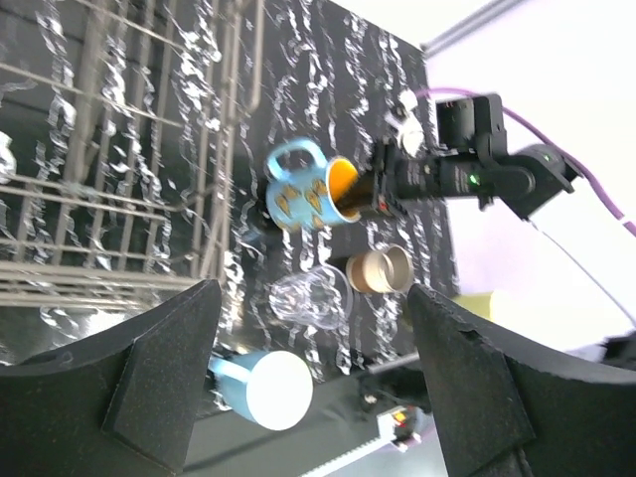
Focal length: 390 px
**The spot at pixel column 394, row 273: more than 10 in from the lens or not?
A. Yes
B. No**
A. Yes

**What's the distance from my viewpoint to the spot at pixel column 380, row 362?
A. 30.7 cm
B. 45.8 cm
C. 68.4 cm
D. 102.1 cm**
C. 68.4 cm

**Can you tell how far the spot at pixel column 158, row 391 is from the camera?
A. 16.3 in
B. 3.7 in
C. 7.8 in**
B. 3.7 in

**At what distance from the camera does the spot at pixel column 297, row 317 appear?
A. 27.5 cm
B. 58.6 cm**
B. 58.6 cm

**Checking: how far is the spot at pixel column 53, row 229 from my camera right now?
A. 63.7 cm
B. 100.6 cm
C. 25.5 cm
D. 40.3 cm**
D. 40.3 cm

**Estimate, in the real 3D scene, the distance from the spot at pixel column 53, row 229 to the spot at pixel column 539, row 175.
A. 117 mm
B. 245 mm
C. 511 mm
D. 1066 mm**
C. 511 mm

